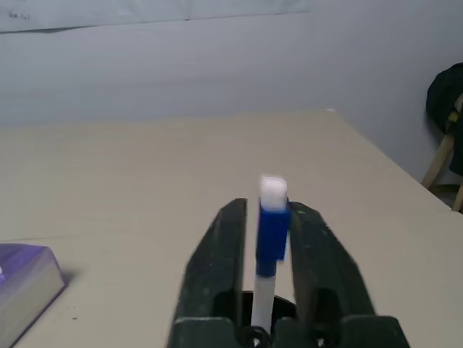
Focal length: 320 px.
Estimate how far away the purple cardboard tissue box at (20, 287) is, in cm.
32.0
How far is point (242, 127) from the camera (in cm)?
92.2
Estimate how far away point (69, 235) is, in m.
0.47
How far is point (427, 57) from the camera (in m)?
1.36
